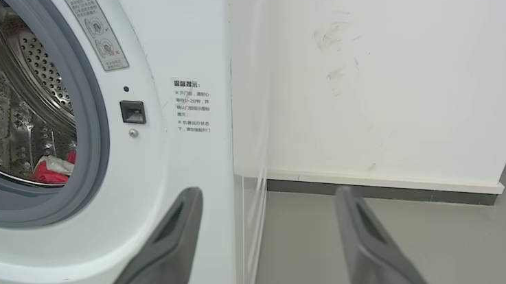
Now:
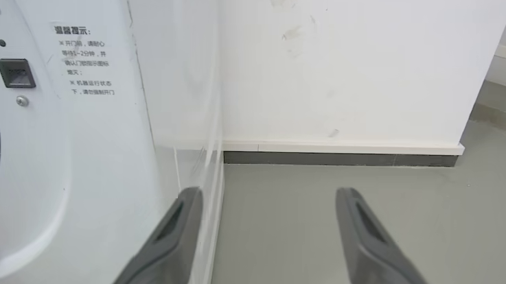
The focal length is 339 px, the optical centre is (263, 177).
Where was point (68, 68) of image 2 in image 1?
[178, 111]
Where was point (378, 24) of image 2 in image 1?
[419, 67]
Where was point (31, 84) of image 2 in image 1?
[142, 121]
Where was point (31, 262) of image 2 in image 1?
[115, 265]
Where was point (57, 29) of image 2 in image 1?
[175, 83]
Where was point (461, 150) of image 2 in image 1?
[500, 189]
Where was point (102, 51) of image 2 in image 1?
[206, 100]
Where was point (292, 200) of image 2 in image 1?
[330, 229]
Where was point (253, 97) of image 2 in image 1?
[297, 130]
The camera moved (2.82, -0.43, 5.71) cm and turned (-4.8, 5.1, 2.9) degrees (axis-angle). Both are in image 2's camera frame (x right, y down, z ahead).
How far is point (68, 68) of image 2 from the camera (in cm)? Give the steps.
In image 1: (178, 111)
Lens distortion: small
Without the rotation = (178, 111) rotated by (4.8, -5.1, -2.9) degrees = (139, 84)
Parallax in x = 139 - 68 = 71 px
Pixels from centre = 139 - 263 = -124 px
Depth = (focal length * move right - pixels from centre * move ahead) / parallax = (339 * 2.82 - (-124) * 5.71) / 71 = (955.98 - (-708.04)) / 71 = 1664.02 / 71 = 23.4 cm
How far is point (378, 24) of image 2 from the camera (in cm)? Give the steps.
In image 1: (419, 67)
Lens distortion: small
Without the rotation = (419, 67) rotated by (4.8, -5.1, -2.9) degrees = (382, 32)
Parallax in y = 32 - 24 = 8 px, too small to triangulate
Depth ~ 76.4 cm
